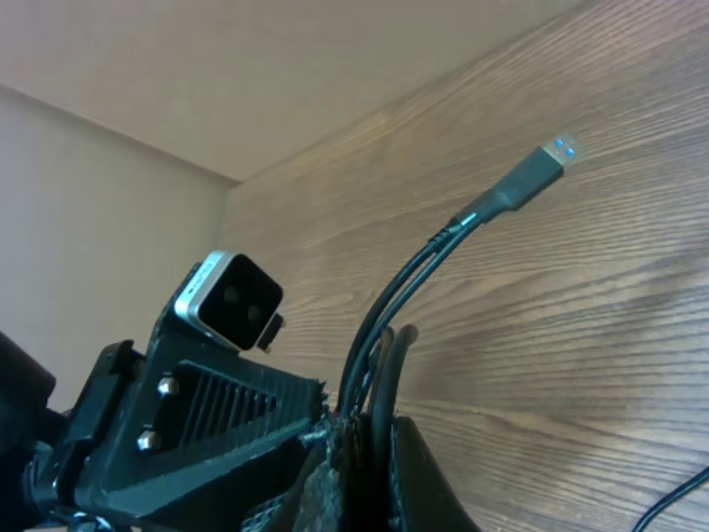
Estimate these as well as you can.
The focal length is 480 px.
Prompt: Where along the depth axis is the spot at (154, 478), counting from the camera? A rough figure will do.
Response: 0.17 meters

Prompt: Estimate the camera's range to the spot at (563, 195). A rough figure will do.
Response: 0.40 meters

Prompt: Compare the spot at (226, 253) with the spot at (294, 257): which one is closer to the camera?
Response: the spot at (226, 253)

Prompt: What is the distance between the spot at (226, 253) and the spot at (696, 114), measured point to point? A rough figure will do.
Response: 0.34 meters

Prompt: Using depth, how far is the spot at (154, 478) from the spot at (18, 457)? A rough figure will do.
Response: 0.11 meters

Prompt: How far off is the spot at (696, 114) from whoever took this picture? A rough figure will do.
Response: 0.33 meters

